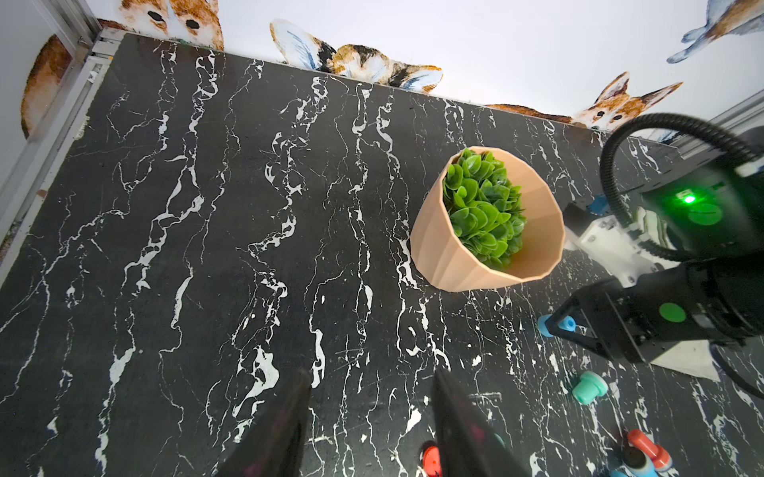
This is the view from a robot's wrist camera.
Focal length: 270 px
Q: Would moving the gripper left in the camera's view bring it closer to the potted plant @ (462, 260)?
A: no
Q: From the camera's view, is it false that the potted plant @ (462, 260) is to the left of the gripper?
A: yes
